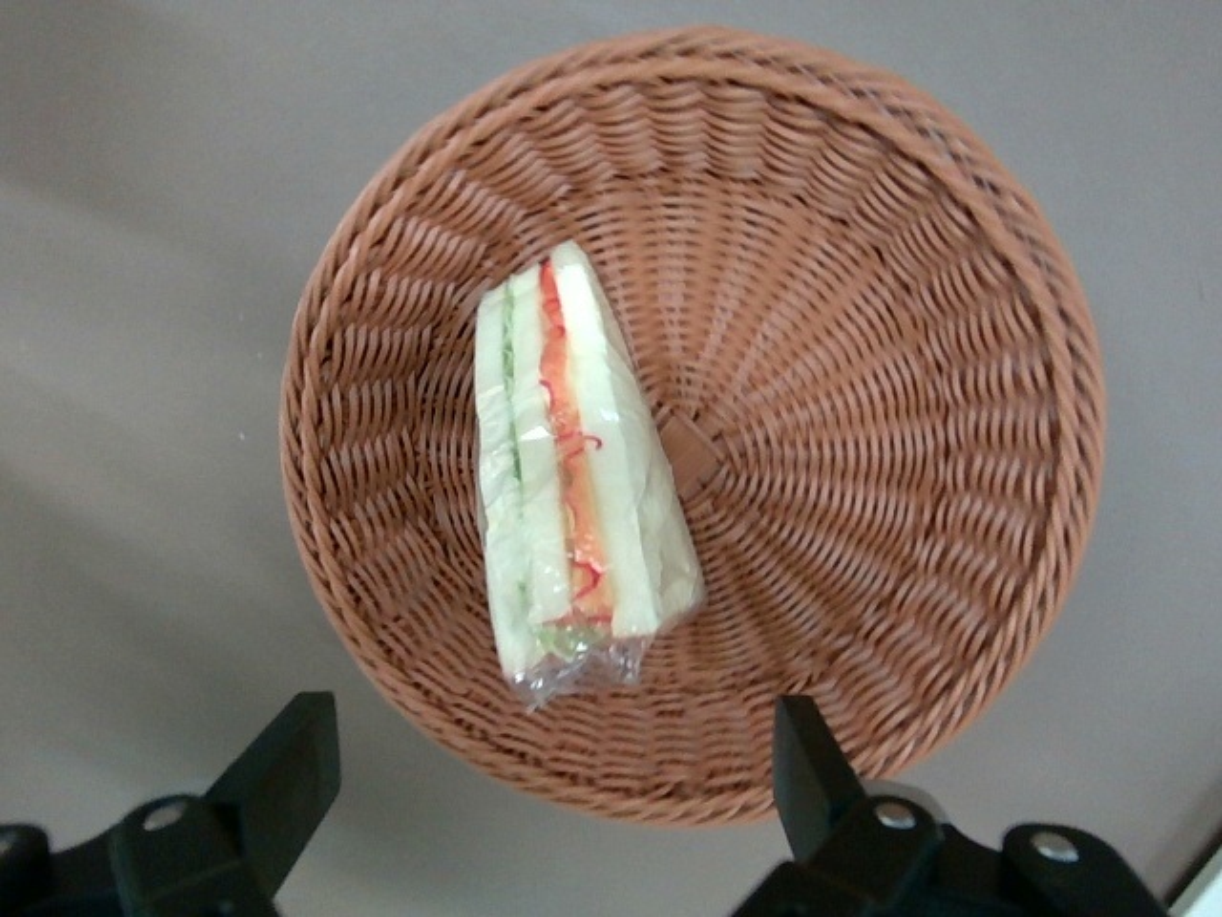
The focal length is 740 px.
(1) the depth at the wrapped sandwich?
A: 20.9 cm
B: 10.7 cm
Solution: A
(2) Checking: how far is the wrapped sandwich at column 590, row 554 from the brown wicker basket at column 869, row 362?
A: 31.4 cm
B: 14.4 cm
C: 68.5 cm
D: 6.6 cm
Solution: B
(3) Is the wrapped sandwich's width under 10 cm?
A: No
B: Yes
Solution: B
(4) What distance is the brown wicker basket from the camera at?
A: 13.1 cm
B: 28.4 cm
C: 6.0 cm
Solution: B
